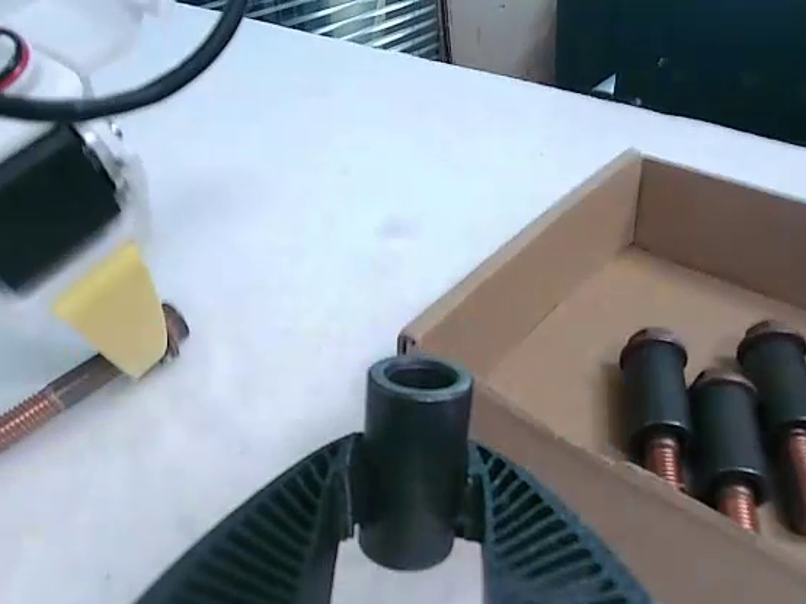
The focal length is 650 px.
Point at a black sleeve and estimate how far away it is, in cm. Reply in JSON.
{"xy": [418, 459], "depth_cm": 11.7}
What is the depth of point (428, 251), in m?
0.307
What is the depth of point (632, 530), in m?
0.169
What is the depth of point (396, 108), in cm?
42.0
